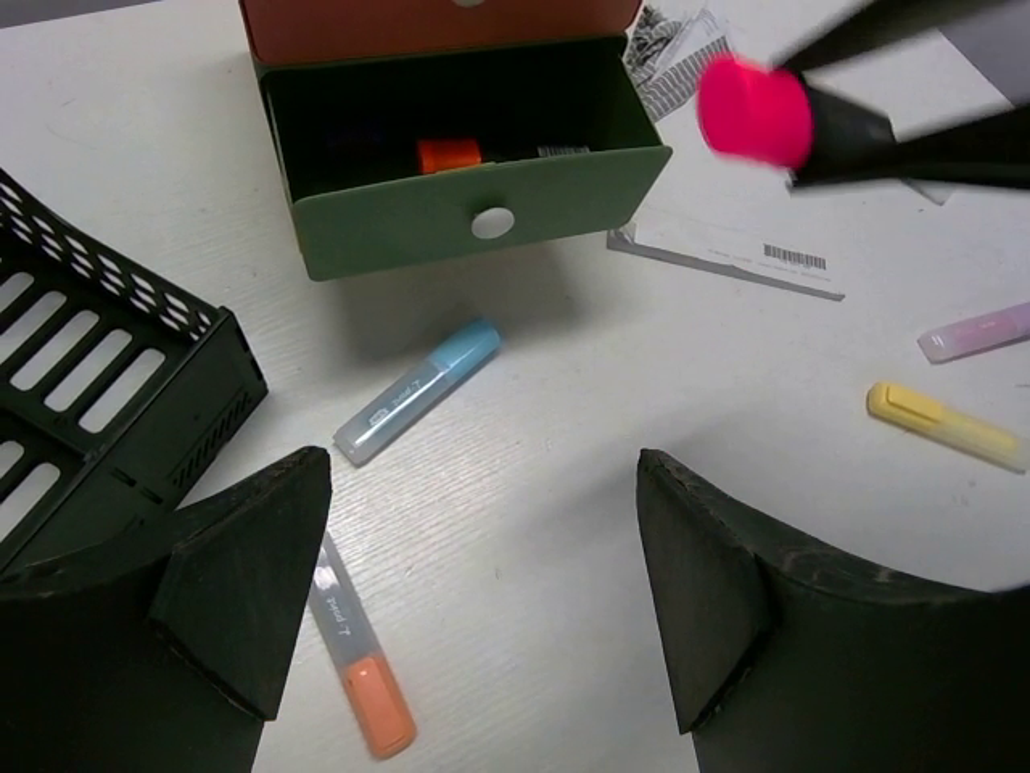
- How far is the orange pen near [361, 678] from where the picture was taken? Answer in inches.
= 12.1
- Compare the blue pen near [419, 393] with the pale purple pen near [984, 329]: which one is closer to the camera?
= blue pen
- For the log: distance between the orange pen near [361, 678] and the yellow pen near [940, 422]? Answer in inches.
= 15.8
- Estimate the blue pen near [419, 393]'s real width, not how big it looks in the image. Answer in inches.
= 1.0
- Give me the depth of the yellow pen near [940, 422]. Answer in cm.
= 42.3
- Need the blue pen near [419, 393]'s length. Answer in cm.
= 11.8
